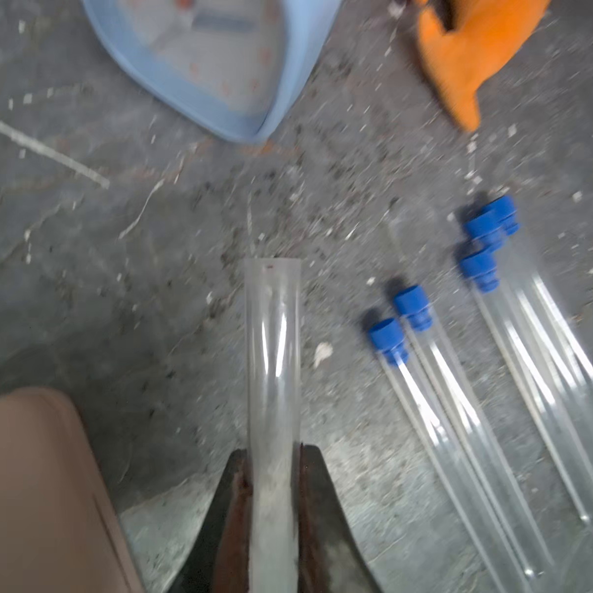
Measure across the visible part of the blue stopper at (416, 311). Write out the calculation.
True size ≈ 2.2 cm
Opposite edges: (405, 289), (425, 329)
Size in pixels = √((425 − 405)² + (329 − 289)²) = 45 px
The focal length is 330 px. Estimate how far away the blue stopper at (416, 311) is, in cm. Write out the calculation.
Distance = focal length × true size ÷ size in pixels = 330 × 2.2 ÷ 45 = 16.1 cm
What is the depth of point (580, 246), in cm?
21.8
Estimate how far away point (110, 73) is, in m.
0.17
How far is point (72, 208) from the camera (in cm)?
15.2
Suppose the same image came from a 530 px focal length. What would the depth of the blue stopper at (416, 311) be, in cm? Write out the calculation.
Distance = focal length × true size ÷ size in pixels = 530 × 2.2 ÷ 45 = 25.9 cm
